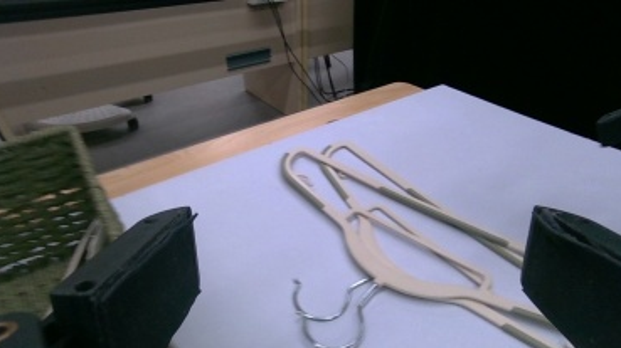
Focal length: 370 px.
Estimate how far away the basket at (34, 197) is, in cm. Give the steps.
Real size: about 13.5 cm
Edge pixels: (22, 140), (48, 306)
Size in the image = sqrt((48 - 22)^2 + (306 - 140)^2) = 168 px
Distance from the camera = focal length * real size / size in the image = 370 * 13.5 / 168 = 29.7 cm
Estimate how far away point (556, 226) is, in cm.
8.0
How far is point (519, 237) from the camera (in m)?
0.37
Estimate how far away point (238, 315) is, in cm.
29.8
